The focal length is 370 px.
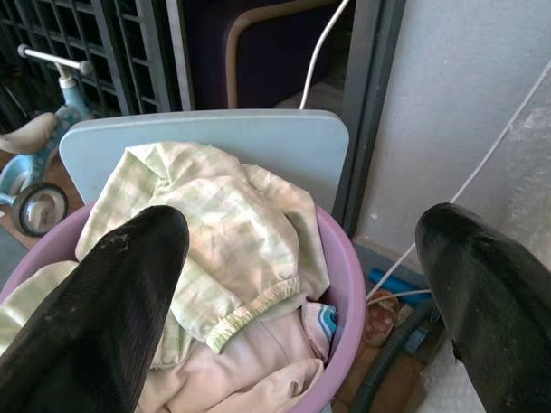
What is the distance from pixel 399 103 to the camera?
0.81 metres

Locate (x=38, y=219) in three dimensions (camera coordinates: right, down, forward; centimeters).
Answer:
(-73.3, 3.9, 114.9)

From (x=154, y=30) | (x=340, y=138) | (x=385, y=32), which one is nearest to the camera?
(x=340, y=138)

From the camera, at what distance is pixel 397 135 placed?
2.778 feet

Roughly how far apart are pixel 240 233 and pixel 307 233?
8.6cm

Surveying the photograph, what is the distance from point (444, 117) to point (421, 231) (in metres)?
0.76

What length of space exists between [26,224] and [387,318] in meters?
1.08

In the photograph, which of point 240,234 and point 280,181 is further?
point 280,181

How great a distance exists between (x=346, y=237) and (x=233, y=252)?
121mm

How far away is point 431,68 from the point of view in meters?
0.73

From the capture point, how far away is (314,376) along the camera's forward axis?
0.29 meters

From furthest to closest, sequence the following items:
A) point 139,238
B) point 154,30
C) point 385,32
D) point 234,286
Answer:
point 154,30 → point 385,32 → point 234,286 → point 139,238

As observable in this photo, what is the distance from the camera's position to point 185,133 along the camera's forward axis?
1.523ft

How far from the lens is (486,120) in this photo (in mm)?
725

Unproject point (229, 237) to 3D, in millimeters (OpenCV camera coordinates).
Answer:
(-43, 29, 348)

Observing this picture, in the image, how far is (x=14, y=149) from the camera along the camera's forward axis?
1148 millimetres

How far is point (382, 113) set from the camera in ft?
2.75

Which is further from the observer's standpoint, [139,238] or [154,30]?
[154,30]

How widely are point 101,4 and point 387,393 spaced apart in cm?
136.5

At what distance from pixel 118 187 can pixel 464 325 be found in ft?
1.30

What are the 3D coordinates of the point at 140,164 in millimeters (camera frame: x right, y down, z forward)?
(-155, -48, 425)

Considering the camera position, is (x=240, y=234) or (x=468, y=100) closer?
(x=240, y=234)

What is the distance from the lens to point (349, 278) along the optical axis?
13.85 inches
